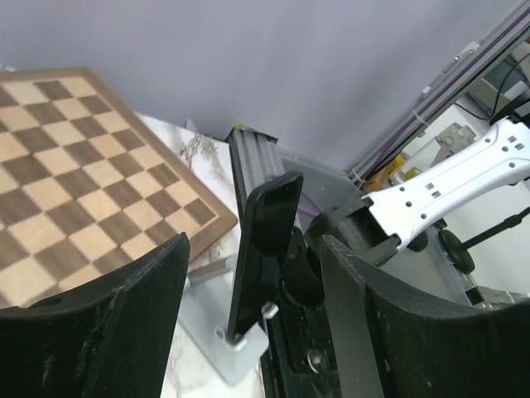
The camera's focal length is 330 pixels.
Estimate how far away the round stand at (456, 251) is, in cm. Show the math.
Real span ≈ 11.2 cm
Endpoints: (444, 229), (469, 273)
Apparent span = √((469 − 444)² + (273 − 229)²) = 51 px
Distance from the camera = focal length × real span / apparent span = 330 × 11.2 / 51 = 72.5 cm
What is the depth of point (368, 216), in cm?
32.8
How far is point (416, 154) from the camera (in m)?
0.719
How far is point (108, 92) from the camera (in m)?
0.417
